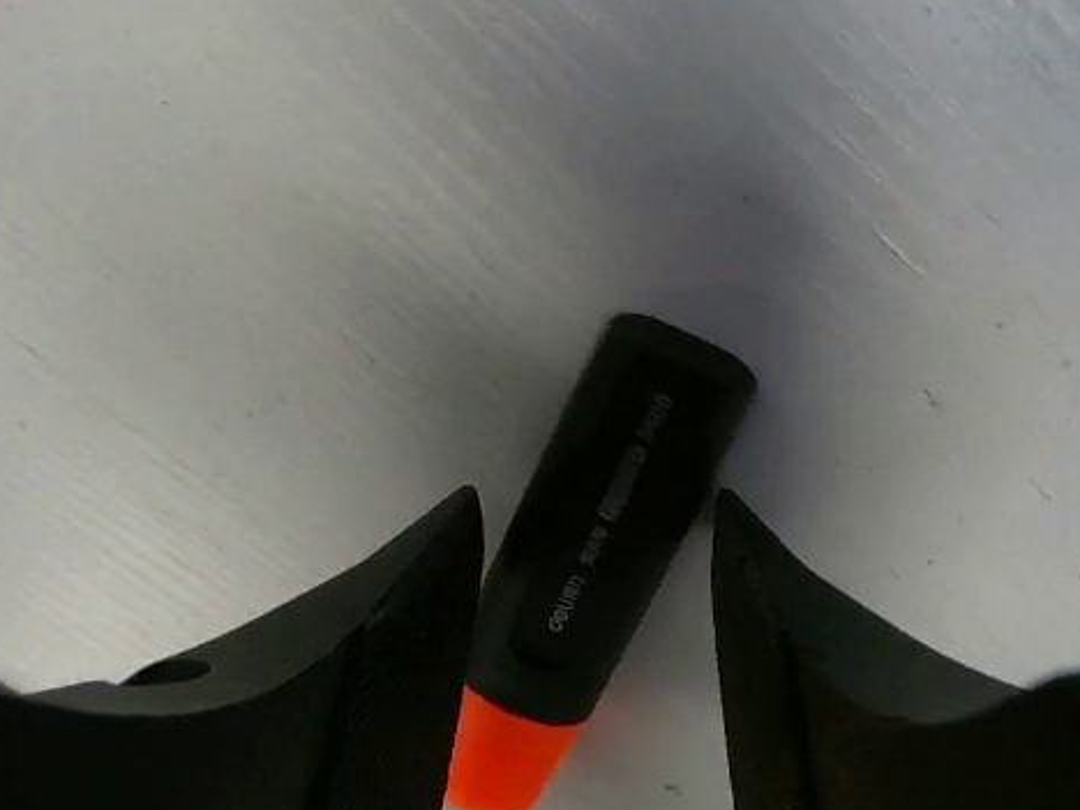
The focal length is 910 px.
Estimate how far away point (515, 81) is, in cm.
12.1
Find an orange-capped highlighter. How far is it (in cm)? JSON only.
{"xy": [649, 421], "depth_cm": 13.5}
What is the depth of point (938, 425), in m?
0.135
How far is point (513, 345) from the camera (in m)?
0.141
